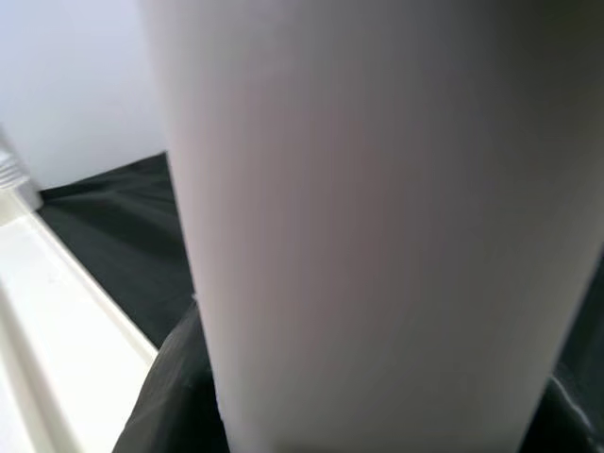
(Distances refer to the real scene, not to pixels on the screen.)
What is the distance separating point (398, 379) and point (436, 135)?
34 millimetres

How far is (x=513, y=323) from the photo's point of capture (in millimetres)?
51

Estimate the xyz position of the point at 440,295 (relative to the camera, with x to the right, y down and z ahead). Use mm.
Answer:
(17, 9, 47)

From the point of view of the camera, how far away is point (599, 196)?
0.047 meters

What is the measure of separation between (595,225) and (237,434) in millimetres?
62

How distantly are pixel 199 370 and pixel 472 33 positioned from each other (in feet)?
0.189

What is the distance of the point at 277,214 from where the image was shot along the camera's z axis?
45mm

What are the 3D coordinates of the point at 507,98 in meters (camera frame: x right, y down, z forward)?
(0.021, -0.013, 0.038)

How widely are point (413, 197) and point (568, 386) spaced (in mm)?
48

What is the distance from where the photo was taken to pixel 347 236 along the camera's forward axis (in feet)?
0.142

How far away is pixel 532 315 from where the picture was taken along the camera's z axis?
5.2cm

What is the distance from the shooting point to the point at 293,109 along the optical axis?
4.0cm

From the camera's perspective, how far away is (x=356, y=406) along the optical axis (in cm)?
5.5

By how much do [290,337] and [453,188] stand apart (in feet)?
0.092

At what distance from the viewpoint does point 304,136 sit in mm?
41

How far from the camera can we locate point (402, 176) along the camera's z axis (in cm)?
4.0

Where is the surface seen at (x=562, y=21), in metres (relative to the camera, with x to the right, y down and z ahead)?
(0.025, -0.019, 0.037)
